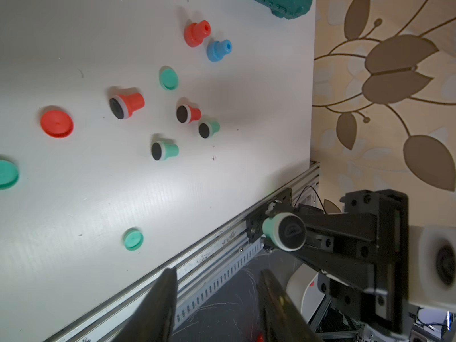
If the blue stamp stays put and the red cap located at (57, 123) is nudged so they touch, which way is the red cap located at (57, 123) nudged, right or left, as the camera sees it? right
If some code reports x(the blue stamp) < x(the red cap located at (57, 123)) for this photo, which way across the image, right or left, does its x-axis run? left
If a sonar at the camera pinged, whose echo would come back last, the blue stamp or the red cap located at (57, 123)? the blue stamp
With one ping from a sonar on the camera, would it pick up the echo off the red cap located at (57, 123) after the one off the blue stamp? no
